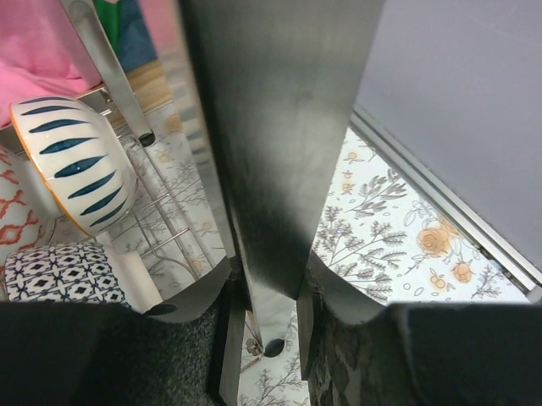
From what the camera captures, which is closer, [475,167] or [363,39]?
[363,39]

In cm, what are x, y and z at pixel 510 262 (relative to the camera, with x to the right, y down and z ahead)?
(23.7, 5.6, 32.9)

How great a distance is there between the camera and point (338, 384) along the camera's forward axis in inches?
2.50

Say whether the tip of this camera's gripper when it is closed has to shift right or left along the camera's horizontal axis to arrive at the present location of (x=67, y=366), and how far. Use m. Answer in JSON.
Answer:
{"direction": "left", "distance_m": 0.019}

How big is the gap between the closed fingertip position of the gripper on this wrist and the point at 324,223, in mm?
192

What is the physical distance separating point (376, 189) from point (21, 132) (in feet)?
1.00

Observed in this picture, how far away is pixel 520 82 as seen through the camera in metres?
0.27

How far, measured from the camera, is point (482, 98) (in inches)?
11.88

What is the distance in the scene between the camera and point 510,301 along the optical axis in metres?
0.30

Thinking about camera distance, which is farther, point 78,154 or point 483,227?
point 483,227

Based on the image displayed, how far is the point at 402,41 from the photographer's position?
0.33 m

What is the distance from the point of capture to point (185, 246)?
0.32m

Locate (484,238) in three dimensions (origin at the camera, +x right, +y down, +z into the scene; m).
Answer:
(0.216, 0.033, 0.337)

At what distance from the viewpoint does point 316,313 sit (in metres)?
0.08

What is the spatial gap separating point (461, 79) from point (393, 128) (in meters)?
0.10

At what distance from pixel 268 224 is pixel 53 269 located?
156 mm

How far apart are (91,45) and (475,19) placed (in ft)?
1.00

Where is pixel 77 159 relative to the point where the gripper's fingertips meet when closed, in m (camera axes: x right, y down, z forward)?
(-0.130, -0.050, 0.069)

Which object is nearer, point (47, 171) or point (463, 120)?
point (47, 171)

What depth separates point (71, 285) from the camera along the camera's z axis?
166mm

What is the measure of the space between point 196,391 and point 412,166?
1.190ft

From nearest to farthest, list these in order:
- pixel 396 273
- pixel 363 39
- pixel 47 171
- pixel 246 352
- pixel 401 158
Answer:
1. pixel 363 39
2. pixel 47 171
3. pixel 246 352
4. pixel 396 273
5. pixel 401 158

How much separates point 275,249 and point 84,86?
359mm

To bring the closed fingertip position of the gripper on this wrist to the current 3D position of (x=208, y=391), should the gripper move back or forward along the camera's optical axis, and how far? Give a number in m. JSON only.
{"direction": "back", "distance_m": 0.078}

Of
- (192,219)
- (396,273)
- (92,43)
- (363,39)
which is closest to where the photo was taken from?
(363,39)

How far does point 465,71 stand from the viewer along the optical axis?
0.30 meters

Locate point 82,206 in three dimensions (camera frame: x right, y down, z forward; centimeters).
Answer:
(-12.8, 0.0, 22.0)
